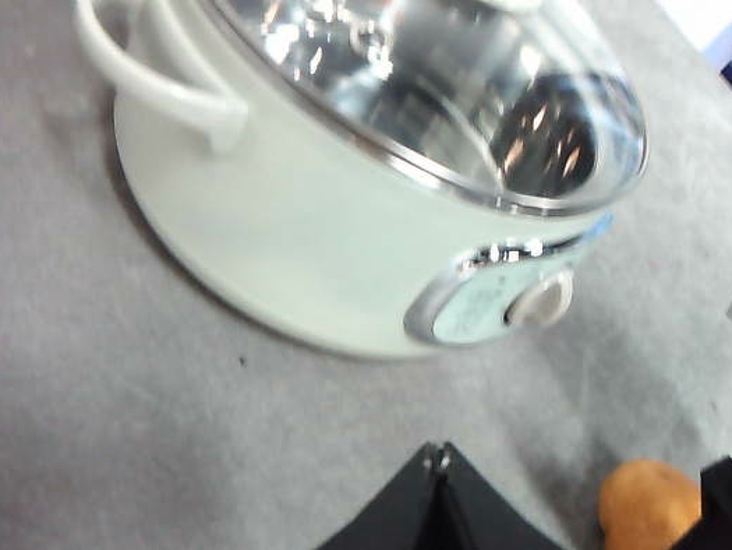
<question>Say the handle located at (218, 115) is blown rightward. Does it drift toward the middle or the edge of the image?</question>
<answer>the middle</answer>
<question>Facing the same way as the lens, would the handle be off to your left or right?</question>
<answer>left</answer>
